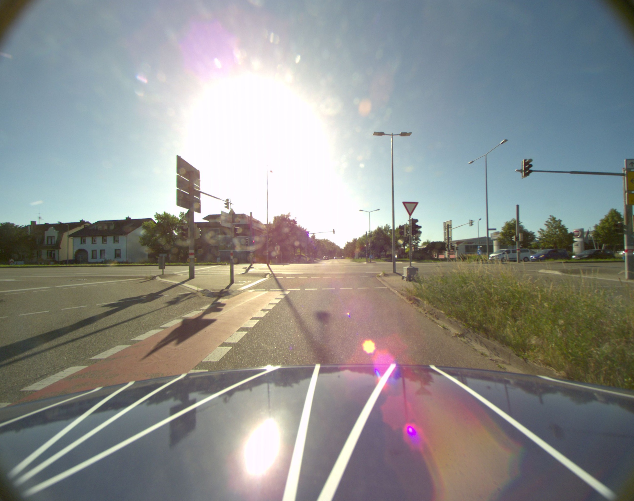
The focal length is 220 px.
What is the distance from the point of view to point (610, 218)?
4572cm

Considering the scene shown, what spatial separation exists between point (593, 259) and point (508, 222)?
82.9 ft

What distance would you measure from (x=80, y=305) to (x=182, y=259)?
44.8 meters

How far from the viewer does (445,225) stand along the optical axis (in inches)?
1500

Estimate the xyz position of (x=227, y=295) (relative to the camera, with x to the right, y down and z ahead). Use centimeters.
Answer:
(-329, 154, 810)

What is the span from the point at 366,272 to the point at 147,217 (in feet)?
181

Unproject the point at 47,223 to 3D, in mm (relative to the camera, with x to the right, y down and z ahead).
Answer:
(-68973, -7359, 56727)

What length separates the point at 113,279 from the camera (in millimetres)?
13637

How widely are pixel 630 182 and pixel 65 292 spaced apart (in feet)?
88.0

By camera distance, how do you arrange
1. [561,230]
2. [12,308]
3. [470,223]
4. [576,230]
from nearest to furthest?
1. [12,308]
2. [470,223]
3. [561,230]
4. [576,230]

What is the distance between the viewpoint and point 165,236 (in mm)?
43290

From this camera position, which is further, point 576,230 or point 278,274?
point 576,230

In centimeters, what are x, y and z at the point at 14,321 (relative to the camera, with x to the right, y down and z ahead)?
(-800, 179, 586)

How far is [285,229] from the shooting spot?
181ft

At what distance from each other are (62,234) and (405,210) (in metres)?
73.0

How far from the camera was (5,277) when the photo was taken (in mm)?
15710

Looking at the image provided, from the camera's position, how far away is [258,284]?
11144mm

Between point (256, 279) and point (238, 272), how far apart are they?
5107 mm

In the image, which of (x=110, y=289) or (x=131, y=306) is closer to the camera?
(x=131, y=306)

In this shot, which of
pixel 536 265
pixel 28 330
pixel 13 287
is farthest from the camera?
pixel 536 265

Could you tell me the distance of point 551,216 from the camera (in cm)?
4611

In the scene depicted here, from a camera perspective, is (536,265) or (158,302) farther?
(536,265)

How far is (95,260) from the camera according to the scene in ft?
157
